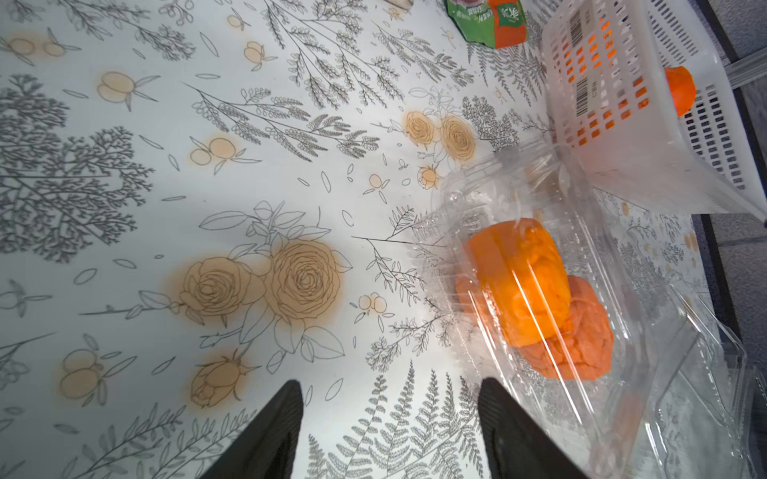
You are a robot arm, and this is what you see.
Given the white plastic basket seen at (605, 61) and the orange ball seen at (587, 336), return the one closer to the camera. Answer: orange ball
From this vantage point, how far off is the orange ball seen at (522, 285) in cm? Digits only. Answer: 16.1
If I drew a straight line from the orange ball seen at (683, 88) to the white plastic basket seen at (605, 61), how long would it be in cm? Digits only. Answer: 25.6
